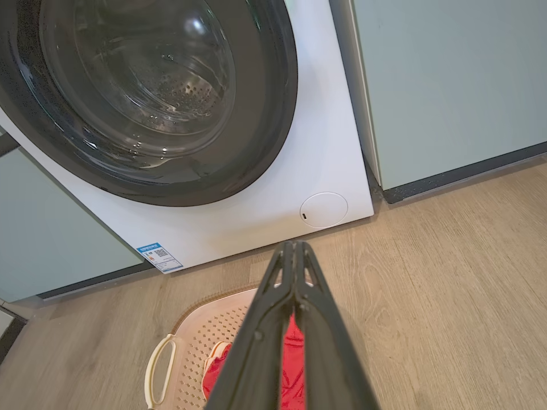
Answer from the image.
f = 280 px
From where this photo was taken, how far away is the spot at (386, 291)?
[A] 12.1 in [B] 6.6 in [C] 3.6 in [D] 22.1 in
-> D
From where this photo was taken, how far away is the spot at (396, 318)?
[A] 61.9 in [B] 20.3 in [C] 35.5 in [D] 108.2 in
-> B
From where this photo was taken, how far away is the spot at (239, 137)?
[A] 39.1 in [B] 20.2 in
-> B
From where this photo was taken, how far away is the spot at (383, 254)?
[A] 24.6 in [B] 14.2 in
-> A
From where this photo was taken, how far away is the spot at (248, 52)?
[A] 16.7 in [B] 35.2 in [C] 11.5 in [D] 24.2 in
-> A
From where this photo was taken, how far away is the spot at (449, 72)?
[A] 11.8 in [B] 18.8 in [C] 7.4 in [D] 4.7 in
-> B
